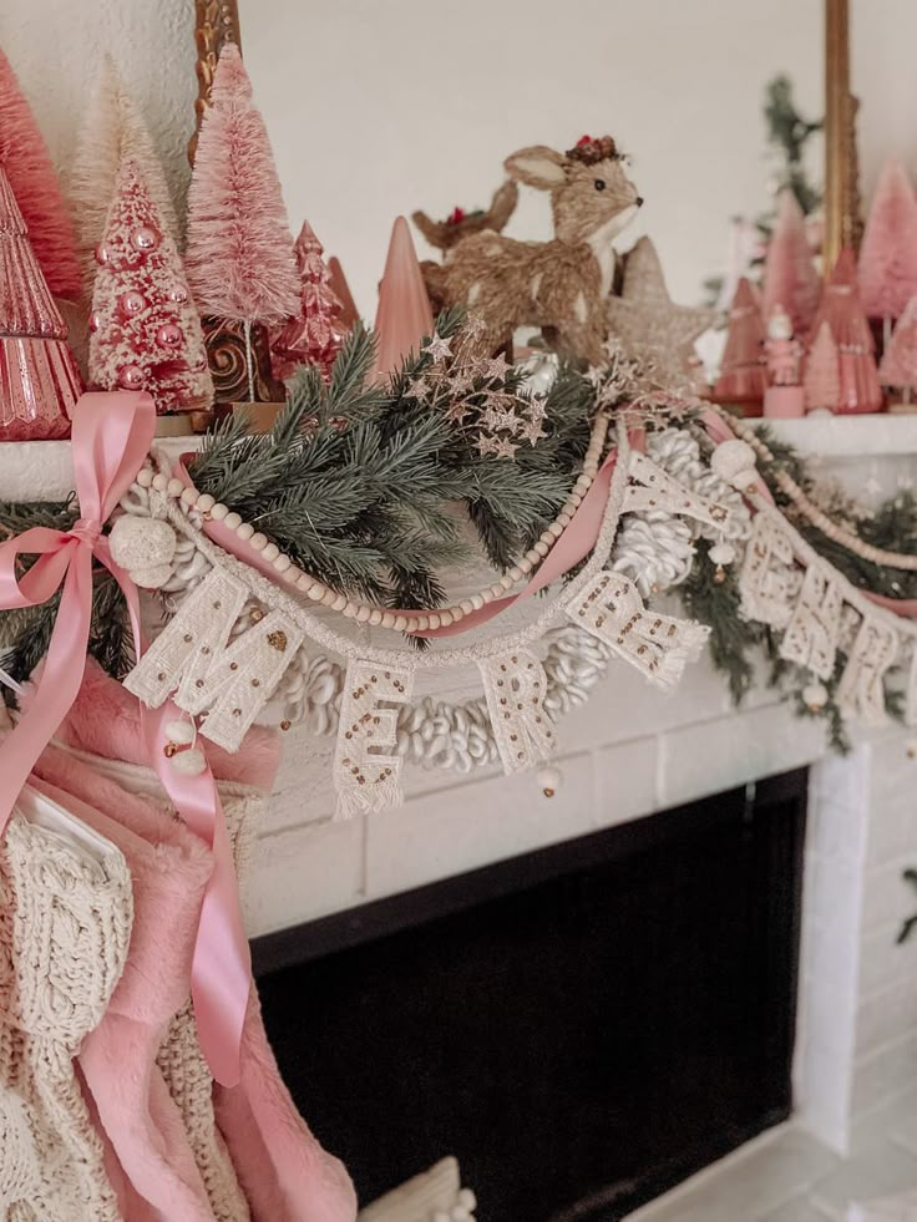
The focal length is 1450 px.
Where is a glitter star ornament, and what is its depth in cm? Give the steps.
Position in the image: (657, 322)
Opposite edges: (629, 253), (687, 394)
Size in the image = sqrt((687 - 629)^2 + (394 - 253)^2) = 152 px
Actual size ≈ 18.8 cm
Depth = focal length * actual size / size in the image = 1450 * 18.8 / 152 = 179.3 cm
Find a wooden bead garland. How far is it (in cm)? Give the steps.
Position in the image: (373, 611)
Opposite edges: (145, 487), (560, 536)
Size in the image = sqrt((560 - 145)^2 + (536 - 487)^2) = 418 px
Actual size ≈ 39.9 cm
Depth = focal length * actual size / size in the image = 1450 * 39.9 / 418 = 138.4 cm
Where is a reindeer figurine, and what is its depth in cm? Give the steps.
Position in the image: (547, 265)
Opposite edges: (487, 343), (614, 146)
Size in the image = sqrt((614 - 487)^2 + (343 - 146)^2) = 234 px
Actual size ≈ 27.1 cm
Depth = focal length * actual size / size in the image = 1450 * 27.1 / 234 = 167.9 cm
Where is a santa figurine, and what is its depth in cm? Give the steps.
Position in the image: (783, 368)
Opposite edges: (778, 304), (785, 416)
Size in the image = sqrt((785 - 778)^2 + (416 - 304)^2) = 112 px
Actual size ≈ 14.5 cm
Depth = focal length * actual size / size in the image = 1450 * 14.5 / 112 = 187.7 cm
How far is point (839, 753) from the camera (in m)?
2.092
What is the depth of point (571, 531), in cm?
148.6
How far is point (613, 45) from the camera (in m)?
1.819
